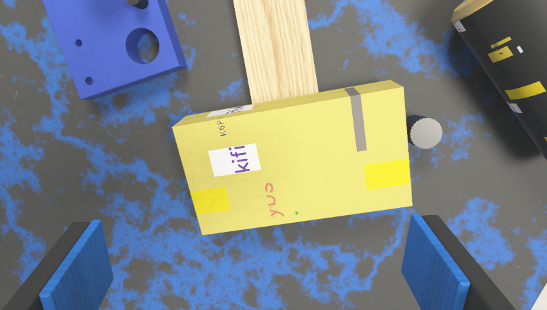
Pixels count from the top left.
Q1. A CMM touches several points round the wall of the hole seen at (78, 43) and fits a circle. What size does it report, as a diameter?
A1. Approximately 5 mm

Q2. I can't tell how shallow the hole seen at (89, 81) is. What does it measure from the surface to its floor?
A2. Approximately 6 mm

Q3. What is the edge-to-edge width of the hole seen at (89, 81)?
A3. Approximately 6 mm

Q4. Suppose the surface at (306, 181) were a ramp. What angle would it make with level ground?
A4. Approximately 9°

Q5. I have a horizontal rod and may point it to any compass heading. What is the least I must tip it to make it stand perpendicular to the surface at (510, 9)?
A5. Approximately 55°

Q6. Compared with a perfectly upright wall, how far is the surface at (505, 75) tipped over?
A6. Approximately 16°

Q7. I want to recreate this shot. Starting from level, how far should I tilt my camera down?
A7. Approximately 79°

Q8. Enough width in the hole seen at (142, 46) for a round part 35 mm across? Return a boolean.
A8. False

